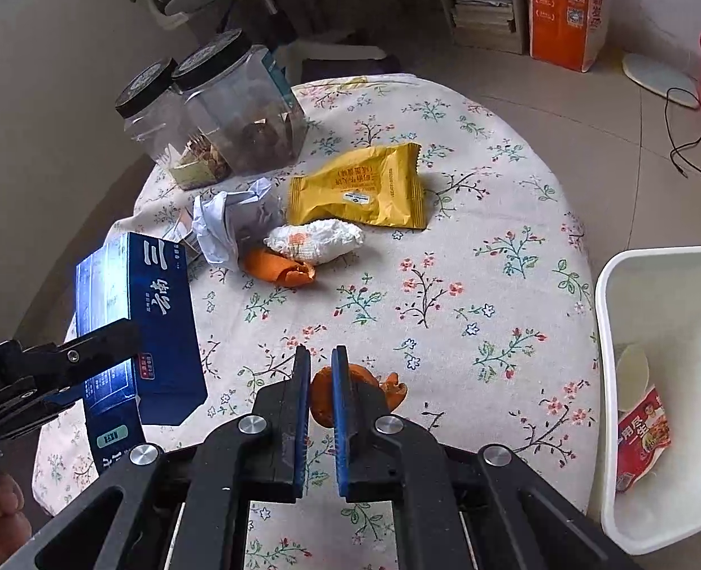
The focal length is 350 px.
| distant one of the white wad at x=315, y=240, pixel x=161, y=377 | the white wad at x=315, y=240 |
| the yellow wrapper at x=360, y=186 range from camera | 30.8 centimetres |
| pixel x=439, y=296 depth value | 25.4 centimetres |
| sensor-to-pixel x=379, y=494 distance | 6.8 centimetres |
